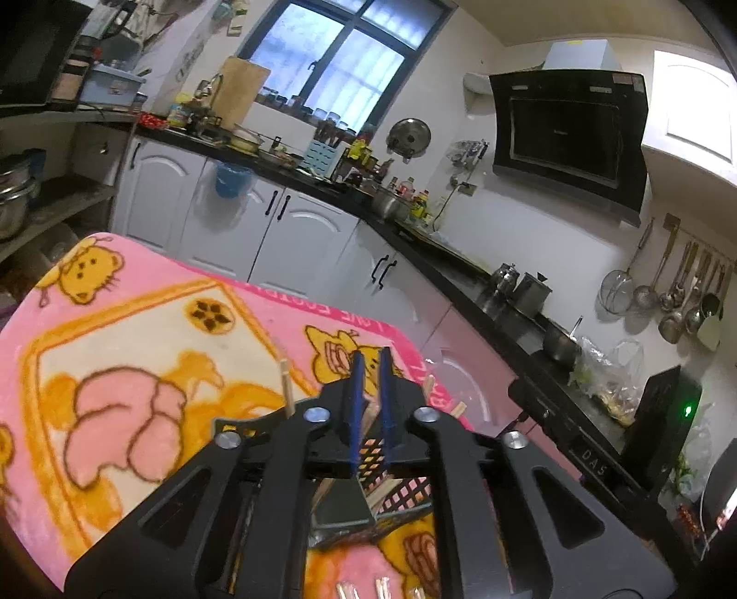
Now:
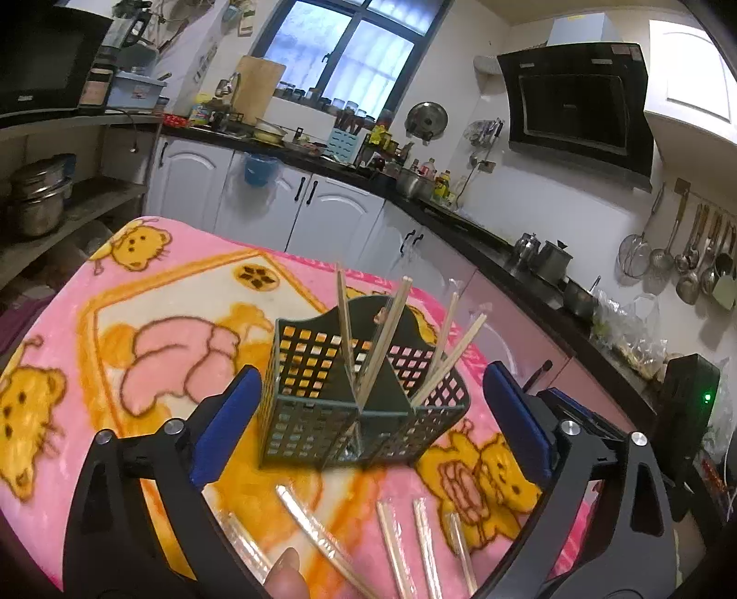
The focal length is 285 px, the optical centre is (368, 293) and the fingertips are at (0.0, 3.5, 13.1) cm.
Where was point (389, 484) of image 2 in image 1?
[350, 565]
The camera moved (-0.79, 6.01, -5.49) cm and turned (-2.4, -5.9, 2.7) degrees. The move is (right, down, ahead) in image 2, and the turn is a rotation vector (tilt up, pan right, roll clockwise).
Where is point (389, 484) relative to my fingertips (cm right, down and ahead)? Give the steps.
In image 1: (350, 565)
Lens distortion: too large to triangulate
Depth ≈ 24.8 cm
Right of the camera ≈ 2.2 cm
Down from the camera ≈ 20.0 cm
From the fingertips = (right, down, depth) - fingertips = (2.2, 20.0, 24.8) - (0.0, 3.5, 13.1) = (2.2, 16.5, 11.7) cm
Between the fingers? no
